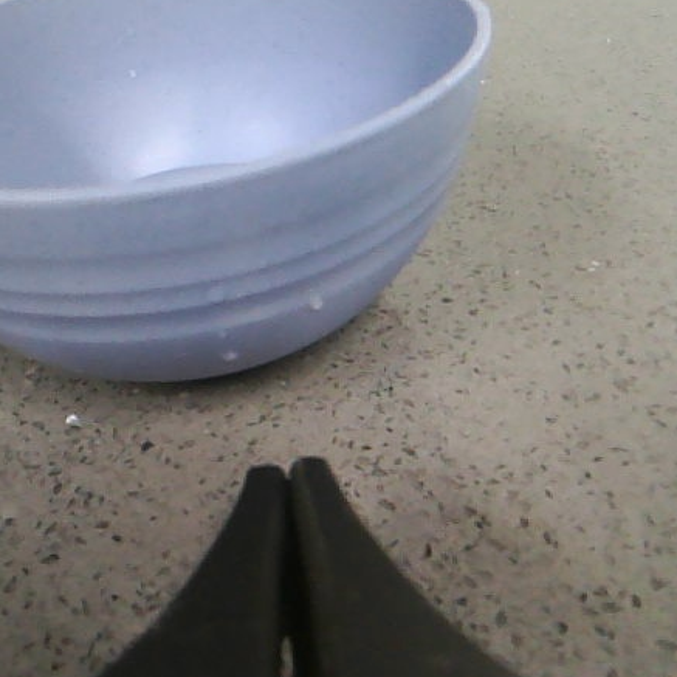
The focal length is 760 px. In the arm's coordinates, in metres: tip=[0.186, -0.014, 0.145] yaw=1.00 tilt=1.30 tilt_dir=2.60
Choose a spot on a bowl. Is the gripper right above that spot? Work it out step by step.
Bowl: pixel (155, 216)
Spot straight below the gripper: (315, 634)
Offset right in the image ≈ -0.017 m
Offset up in the image ≈ 0.030 m
Image right, in the arm's axes = (cos(yaw), sin(yaw)) = (cos(1.00), sin(1.00)) = (0.540, 0.841)
Image up, in the arm's axes = (-sin(yaw), cos(yaw)) = (-0.841, 0.540)
Move = offset right × image right + offset up × image up = -0.017 × (0.540, 0.841) + 0.030 × (-0.841, 0.540) = (-0.034, 0.002) m
Goal = tip + move = (0.186, -0.014) + (-0.034, 0.002) = (0.152, -0.012) m
Distance to move = √((-0.034)² + 0.002²) = 0.034 m
Lined up (within 0.02 m)? 0.034 ≥ 0.02, so no
